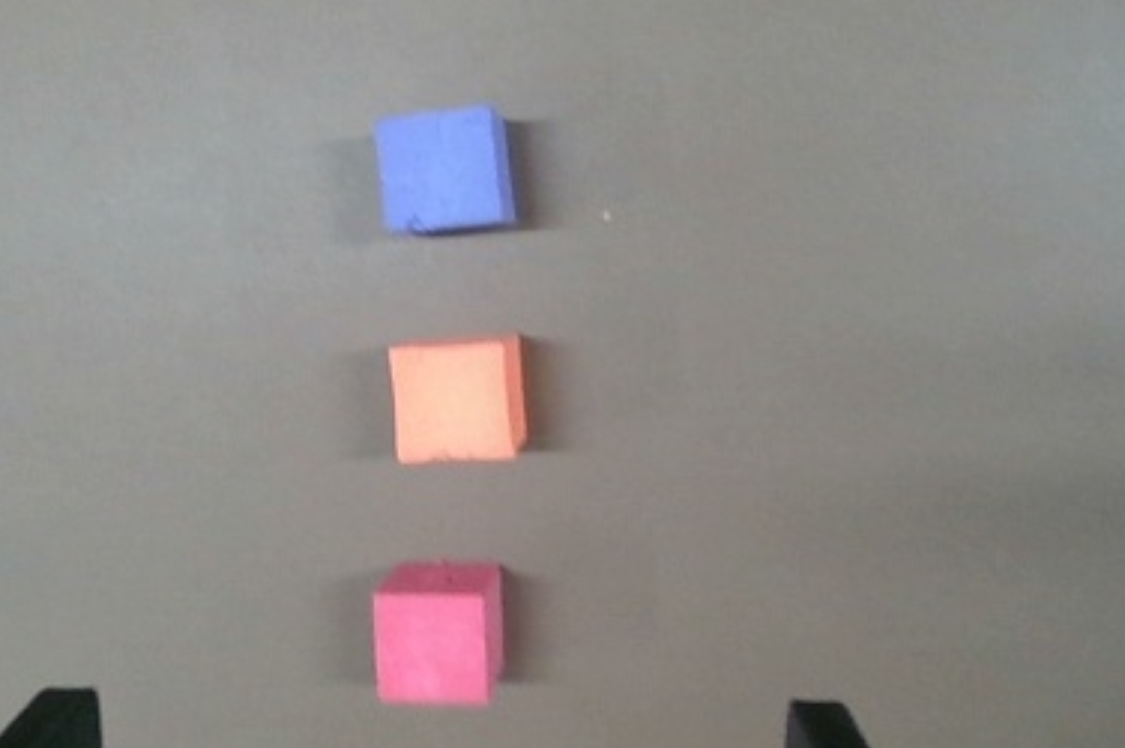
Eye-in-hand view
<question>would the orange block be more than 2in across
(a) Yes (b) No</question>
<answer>a</answer>
